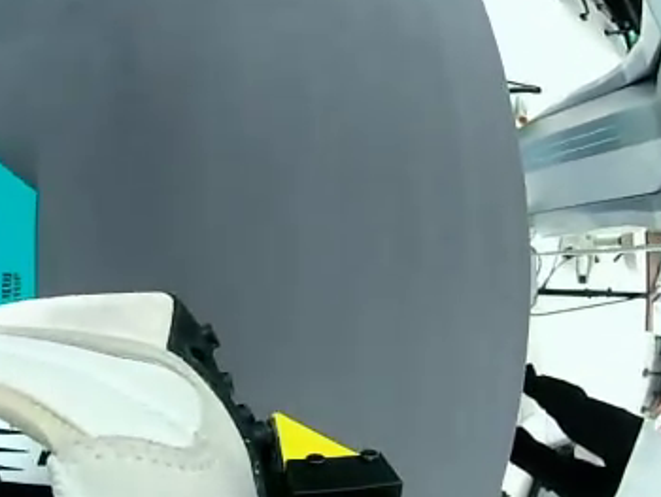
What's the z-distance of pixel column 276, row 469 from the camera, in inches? 3.4 inches
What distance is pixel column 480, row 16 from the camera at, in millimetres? 601 millimetres
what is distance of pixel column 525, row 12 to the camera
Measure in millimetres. 2013 millimetres
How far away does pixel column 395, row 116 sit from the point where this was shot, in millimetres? 485 millimetres
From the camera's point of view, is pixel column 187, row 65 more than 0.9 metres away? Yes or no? no
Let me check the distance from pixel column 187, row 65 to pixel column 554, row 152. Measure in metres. 0.781 metres
